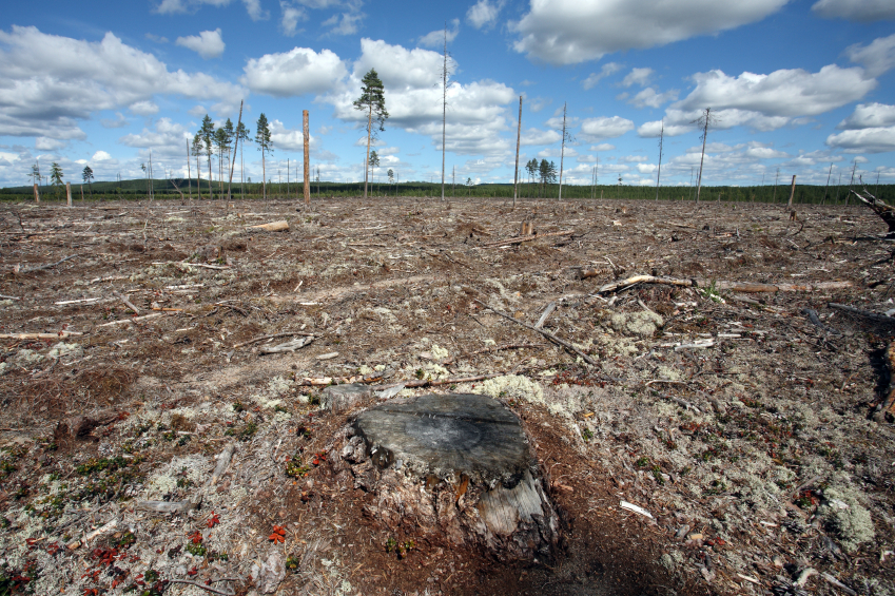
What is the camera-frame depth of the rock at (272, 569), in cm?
328.9
